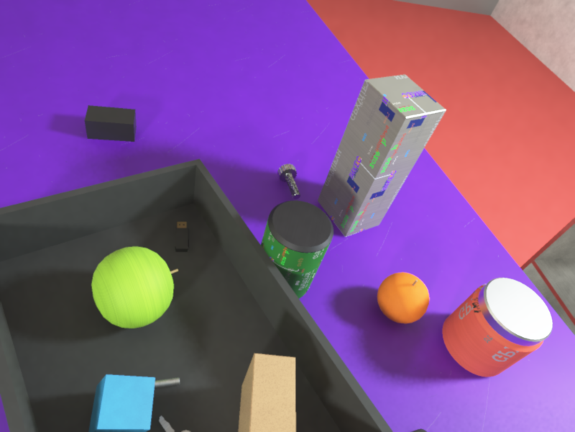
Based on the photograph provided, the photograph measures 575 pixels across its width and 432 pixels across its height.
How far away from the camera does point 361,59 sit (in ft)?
7.76

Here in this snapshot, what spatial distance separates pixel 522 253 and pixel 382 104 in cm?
137.1

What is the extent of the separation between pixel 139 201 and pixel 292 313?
9.45 inches

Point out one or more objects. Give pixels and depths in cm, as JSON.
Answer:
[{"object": "box", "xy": [378, 151], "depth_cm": 50.7}, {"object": "block", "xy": [111, 123], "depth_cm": 61.4}, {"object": "jar", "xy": [497, 327], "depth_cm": 44.9}, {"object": "can", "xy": [297, 242], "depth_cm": 43.9}]

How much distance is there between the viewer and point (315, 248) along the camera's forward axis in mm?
441

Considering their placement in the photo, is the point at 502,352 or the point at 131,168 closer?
the point at 502,352

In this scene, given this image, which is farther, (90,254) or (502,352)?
(90,254)

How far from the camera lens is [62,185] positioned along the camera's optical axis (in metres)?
0.56

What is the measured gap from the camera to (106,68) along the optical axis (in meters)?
0.75

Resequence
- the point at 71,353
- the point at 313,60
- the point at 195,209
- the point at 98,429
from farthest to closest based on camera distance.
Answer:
1. the point at 313,60
2. the point at 195,209
3. the point at 71,353
4. the point at 98,429

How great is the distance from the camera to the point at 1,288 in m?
0.45

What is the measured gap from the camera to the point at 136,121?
678 mm

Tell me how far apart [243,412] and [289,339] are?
0.10m

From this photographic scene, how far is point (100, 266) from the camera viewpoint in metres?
0.41

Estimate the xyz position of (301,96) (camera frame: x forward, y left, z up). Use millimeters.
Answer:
(837, -28, 238)

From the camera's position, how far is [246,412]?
1.197ft

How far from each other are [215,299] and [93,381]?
149 millimetres

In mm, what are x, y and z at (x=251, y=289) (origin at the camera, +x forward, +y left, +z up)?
(508, 44, -89)
